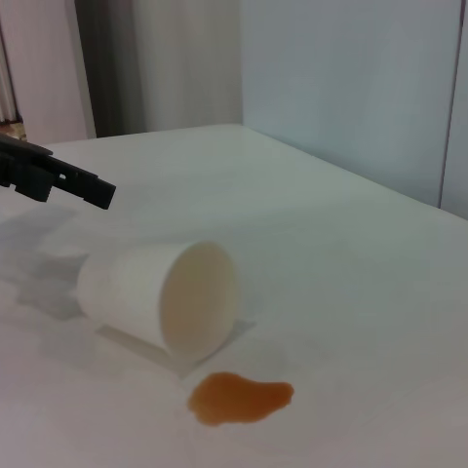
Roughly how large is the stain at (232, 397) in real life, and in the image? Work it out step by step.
Real size: about 6.1 cm
Edge pixels: (187, 401), (294, 392)
Apparent size = sqrt((294 - 187)^2 + (401 - 392)^2) = 107 px
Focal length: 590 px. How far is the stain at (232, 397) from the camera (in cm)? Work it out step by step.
Depth = focal length * real size / apparent size = 590 * 6.1 / 107 = 33.6 cm
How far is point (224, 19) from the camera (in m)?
1.164
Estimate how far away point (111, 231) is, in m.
0.547
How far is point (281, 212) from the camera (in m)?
0.609
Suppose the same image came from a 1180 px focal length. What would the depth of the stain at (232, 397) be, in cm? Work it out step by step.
Depth = focal length * real size / apparent size = 1180 * 6.1 / 107 = 67.3 cm
